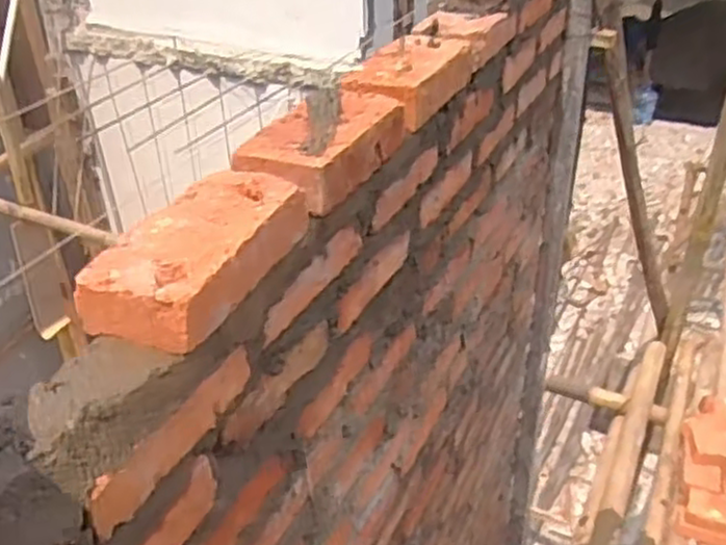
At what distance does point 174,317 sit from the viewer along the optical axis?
436 millimetres

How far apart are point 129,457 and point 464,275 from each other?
0.601 metres

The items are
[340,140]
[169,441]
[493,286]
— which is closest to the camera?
[169,441]

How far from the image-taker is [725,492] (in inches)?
66.08

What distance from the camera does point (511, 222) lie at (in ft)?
3.695

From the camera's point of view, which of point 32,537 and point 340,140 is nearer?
point 32,537

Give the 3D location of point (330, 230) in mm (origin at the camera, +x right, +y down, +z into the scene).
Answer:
(-25, -32, 593)

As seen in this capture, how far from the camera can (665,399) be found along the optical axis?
2.111m

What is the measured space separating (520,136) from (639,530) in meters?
1.083

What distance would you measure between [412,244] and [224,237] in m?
0.320

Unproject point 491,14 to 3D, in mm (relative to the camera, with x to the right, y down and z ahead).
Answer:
(140, -281, 843)

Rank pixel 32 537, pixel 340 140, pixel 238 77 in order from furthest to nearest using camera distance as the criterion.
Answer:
1. pixel 238 77
2. pixel 340 140
3. pixel 32 537

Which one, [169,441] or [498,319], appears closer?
[169,441]

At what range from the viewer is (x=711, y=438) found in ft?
5.841

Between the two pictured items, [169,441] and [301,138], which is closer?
[169,441]

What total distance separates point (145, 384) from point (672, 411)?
187.6 cm

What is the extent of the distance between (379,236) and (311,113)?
120 millimetres

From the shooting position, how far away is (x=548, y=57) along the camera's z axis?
1.109 meters

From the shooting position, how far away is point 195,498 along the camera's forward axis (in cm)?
49.0

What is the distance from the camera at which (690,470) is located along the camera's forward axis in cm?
175.0

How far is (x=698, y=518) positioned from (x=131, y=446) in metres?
1.579

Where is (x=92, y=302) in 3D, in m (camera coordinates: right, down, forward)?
(-0.158, 0.017, 0.451)

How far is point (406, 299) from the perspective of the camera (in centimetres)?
78.8
